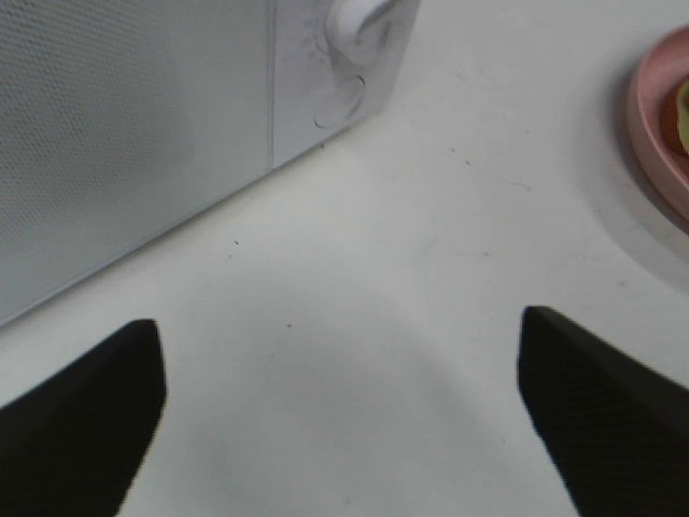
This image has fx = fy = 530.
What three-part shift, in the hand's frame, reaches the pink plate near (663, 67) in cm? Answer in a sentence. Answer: Using the gripper's own axes, the move from the fingertips to the pink plate is 24.1 cm right, 4.8 cm up and 30.8 cm forward.
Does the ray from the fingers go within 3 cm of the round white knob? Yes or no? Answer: No.
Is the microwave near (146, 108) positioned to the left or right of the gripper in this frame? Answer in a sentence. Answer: Compared with the jaws, the microwave is off to the left.
